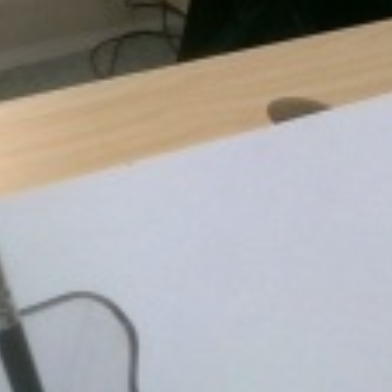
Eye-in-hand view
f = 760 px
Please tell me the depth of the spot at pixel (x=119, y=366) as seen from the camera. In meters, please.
0.151 m
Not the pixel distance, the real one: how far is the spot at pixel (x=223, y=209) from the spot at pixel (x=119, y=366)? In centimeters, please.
20.8 cm
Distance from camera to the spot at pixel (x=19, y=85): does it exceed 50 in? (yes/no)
yes
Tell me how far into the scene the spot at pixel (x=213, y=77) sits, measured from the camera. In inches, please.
19.7 in
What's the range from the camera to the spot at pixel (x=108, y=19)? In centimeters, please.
192.9 cm
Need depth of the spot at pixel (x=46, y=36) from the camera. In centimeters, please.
184.7 cm
